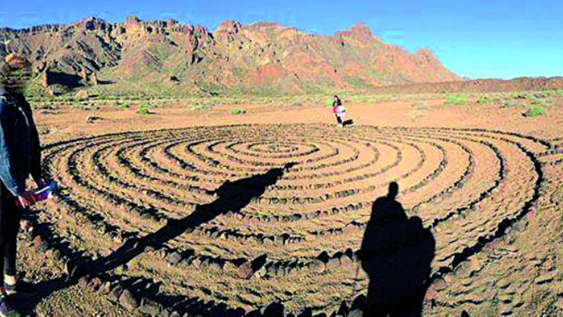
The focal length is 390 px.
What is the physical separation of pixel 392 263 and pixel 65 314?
452cm

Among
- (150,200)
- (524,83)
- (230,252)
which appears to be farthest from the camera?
(524,83)

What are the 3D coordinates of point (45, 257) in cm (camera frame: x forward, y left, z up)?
(607, 364, -153)

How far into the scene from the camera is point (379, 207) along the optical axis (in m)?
8.77

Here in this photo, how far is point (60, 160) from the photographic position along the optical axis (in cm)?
1257

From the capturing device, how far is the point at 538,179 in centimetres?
999

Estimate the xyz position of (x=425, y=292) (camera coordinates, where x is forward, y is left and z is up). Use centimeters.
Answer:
(525, -193, -179)

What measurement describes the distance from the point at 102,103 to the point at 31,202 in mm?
46006

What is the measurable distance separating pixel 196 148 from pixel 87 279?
974cm

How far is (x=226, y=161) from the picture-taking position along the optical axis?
1283cm

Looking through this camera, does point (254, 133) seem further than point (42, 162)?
Yes

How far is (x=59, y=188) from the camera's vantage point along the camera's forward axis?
9.54 metres

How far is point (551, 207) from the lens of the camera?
26.5 ft

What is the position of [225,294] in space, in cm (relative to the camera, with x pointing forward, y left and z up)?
(530, 76, -184)

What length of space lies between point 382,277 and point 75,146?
13.4 m

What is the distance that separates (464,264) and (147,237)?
17.1ft

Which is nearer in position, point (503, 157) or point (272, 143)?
point (503, 157)

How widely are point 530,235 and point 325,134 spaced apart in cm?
1229

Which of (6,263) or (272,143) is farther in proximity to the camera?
(272,143)

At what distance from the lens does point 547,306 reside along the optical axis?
4902 millimetres

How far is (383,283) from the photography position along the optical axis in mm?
5543

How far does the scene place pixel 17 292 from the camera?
4.96 metres

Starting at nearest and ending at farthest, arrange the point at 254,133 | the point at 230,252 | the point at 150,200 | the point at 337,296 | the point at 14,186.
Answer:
1. the point at 14,186
2. the point at 337,296
3. the point at 230,252
4. the point at 150,200
5. the point at 254,133
